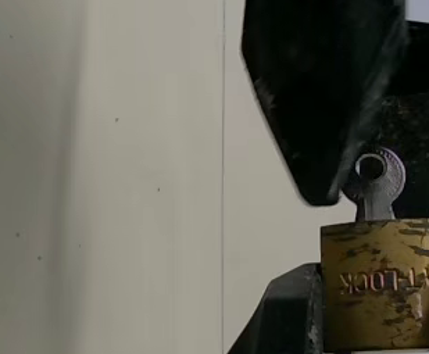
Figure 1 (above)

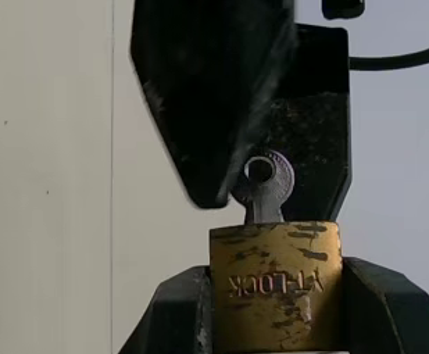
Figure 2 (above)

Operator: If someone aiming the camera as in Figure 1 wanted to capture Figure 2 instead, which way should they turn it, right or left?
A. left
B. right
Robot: B.
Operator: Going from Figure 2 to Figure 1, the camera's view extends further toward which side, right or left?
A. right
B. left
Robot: B.
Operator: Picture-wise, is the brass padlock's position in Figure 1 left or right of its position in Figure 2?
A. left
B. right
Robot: B.
